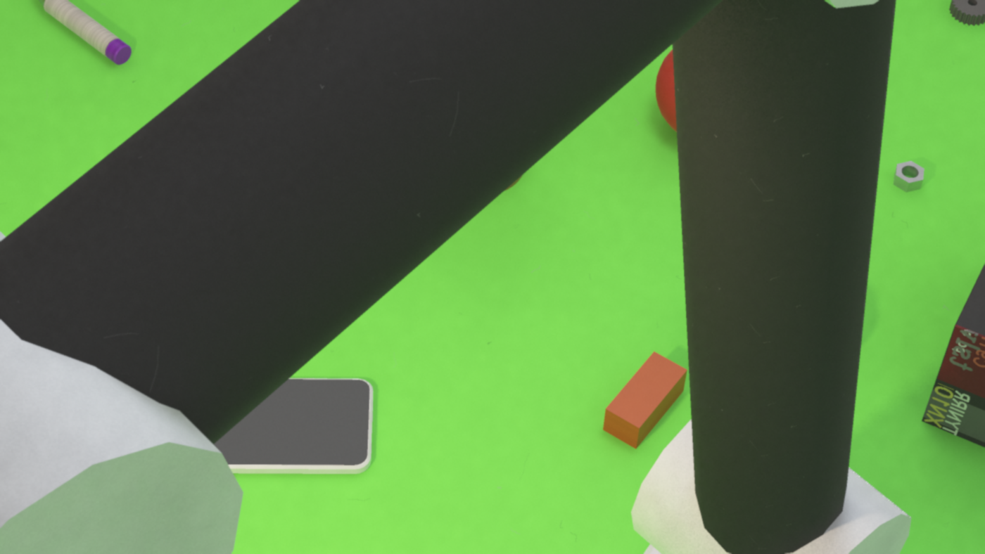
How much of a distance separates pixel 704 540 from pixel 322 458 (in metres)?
0.282

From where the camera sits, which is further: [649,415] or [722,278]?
[649,415]

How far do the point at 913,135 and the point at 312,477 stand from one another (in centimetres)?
52.2

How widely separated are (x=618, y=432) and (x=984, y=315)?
23.5 centimetres

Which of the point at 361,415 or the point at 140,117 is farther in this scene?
the point at 140,117

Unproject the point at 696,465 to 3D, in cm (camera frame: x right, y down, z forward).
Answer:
(10.3, 9.5, 94.5)

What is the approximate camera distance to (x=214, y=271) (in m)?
0.473

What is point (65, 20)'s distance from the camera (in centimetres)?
140.9

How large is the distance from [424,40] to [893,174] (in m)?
0.906

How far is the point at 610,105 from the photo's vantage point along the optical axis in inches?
54.51

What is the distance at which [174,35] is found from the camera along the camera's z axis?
1419 mm

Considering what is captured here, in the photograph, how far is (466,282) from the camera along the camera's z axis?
1.269m

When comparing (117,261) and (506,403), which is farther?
(506,403)

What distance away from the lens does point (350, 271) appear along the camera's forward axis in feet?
1.621

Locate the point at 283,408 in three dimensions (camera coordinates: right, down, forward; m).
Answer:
(-0.132, 0.083, 1.186)

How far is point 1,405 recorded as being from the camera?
44.3 centimetres

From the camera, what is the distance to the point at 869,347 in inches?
48.94
